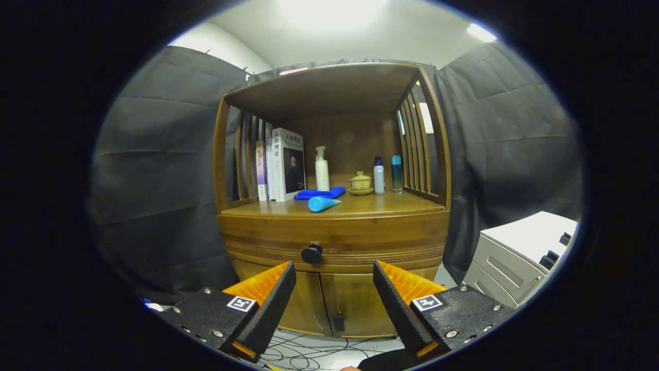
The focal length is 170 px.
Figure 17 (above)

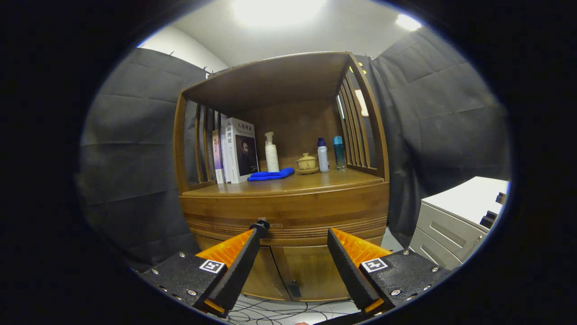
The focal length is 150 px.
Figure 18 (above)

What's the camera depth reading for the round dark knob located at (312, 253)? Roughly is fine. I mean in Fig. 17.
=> 28 centimetres
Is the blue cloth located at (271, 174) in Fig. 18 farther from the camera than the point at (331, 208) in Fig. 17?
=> yes
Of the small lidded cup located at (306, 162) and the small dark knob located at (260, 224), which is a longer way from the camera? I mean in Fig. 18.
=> the small lidded cup
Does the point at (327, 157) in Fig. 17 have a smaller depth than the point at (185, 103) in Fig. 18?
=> no
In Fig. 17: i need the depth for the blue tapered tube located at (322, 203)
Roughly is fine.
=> 34 centimetres
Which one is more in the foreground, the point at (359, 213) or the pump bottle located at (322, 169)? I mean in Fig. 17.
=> the point at (359, 213)
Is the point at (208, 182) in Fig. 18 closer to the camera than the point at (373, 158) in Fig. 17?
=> yes
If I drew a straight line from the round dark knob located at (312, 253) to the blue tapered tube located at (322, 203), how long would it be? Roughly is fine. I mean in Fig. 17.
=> 11 centimetres
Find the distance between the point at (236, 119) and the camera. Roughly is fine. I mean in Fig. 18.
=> 51 centimetres
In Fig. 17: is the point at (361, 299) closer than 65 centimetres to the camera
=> yes
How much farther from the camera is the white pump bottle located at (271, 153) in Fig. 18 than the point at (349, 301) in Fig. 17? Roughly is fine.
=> 23 centimetres
